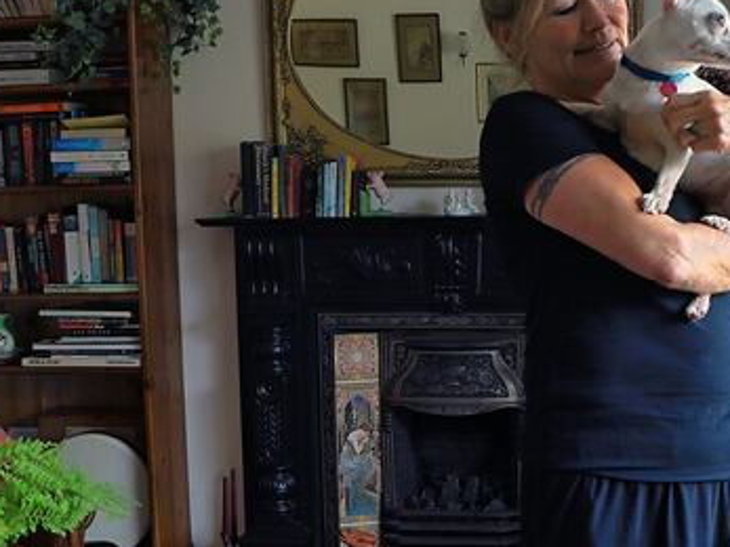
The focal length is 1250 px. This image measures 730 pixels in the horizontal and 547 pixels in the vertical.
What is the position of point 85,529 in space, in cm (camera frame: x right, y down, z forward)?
(-76, 69, 331)

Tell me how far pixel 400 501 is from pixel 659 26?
2.64 metres

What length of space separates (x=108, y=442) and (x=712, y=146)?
9.38 ft

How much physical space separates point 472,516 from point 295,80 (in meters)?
1.44

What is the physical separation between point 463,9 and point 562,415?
8.65 feet

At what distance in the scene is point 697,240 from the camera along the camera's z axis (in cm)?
131

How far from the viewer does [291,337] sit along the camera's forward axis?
3.76m

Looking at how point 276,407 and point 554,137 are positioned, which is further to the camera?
point 276,407

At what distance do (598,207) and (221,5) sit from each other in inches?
110

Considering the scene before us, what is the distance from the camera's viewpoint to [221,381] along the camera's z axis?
4.01m

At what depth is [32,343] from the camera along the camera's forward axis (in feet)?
13.3

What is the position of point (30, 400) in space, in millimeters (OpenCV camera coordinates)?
(-1121, 426, 4136)

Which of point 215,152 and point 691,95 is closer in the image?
point 691,95

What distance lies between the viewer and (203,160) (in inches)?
156

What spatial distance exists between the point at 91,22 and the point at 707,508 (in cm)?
265

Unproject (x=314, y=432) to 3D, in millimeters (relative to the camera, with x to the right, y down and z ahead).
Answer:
(-155, 486, 3786)

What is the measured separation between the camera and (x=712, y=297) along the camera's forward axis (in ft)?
4.61

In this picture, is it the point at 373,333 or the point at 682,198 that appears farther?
the point at 373,333

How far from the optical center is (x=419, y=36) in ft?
12.6

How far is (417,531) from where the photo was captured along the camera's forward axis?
3.79m

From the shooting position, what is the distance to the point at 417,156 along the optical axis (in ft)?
12.6
